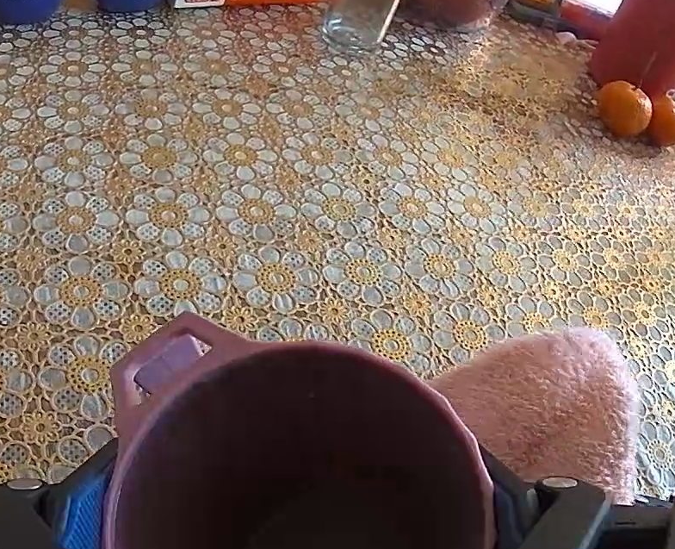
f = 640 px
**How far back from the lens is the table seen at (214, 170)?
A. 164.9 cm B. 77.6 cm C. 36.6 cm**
C. 36.6 cm

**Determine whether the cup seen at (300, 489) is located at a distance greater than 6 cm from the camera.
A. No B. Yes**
B. Yes

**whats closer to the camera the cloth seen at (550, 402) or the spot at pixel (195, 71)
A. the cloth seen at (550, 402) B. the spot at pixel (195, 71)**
A. the cloth seen at (550, 402)

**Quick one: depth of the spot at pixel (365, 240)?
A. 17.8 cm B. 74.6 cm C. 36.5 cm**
C. 36.5 cm

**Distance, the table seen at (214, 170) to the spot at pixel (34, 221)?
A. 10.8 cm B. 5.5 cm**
A. 10.8 cm

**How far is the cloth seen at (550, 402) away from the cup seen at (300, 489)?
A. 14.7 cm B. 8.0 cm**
B. 8.0 cm

